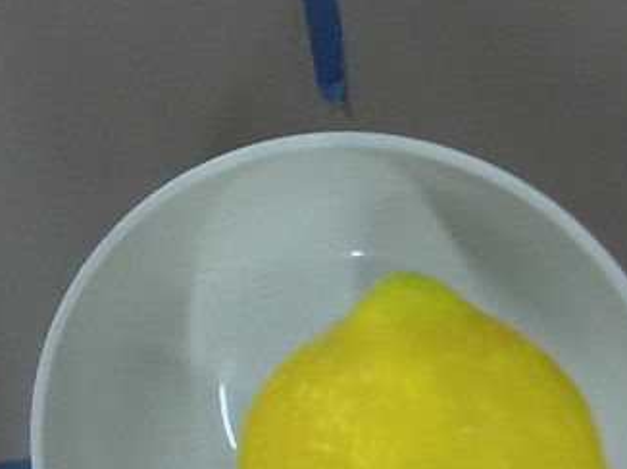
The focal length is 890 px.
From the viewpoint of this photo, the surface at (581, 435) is 12.8 cm away.
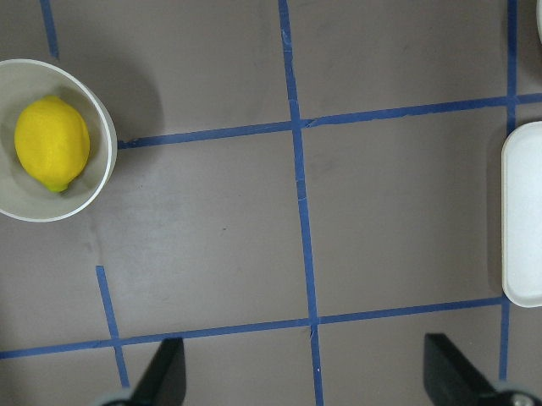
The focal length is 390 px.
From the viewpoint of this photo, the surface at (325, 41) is 41.1 cm away.
